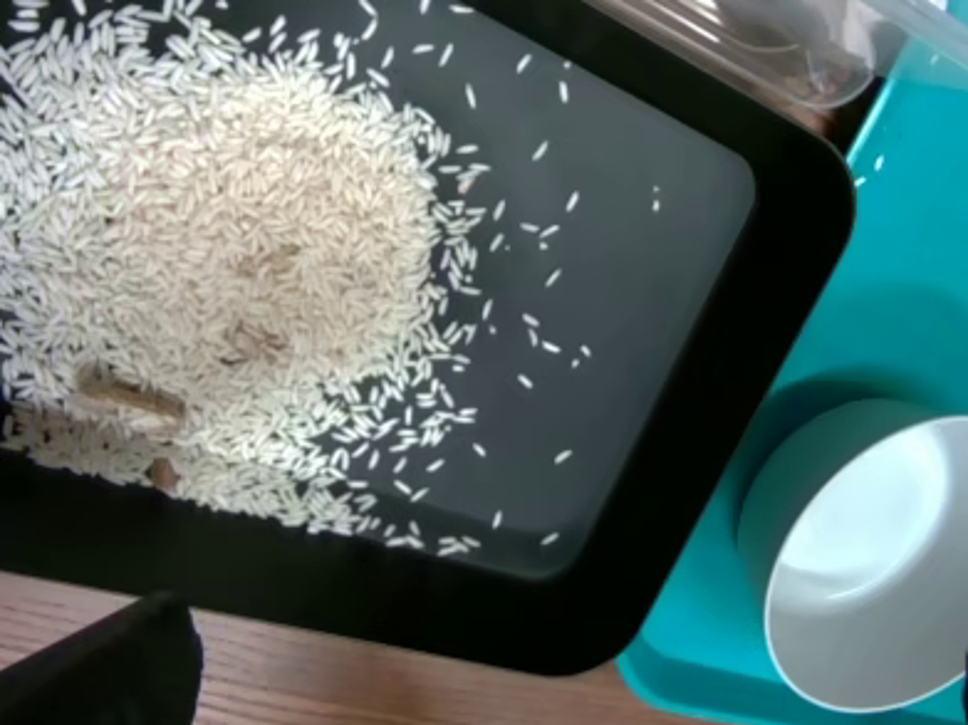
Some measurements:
Q: Work out how far the bowl at column 899, row 503 is from the camera's viewpoint.
A: ~328 mm.
Q: What distance is the black tray at column 687, row 290 from the robot's fingertips?
A: ~190 mm.
Q: Give the horizontal offset in the image from the fingertips to the bowl at column 899, row 503.
A: 128 mm to the right.
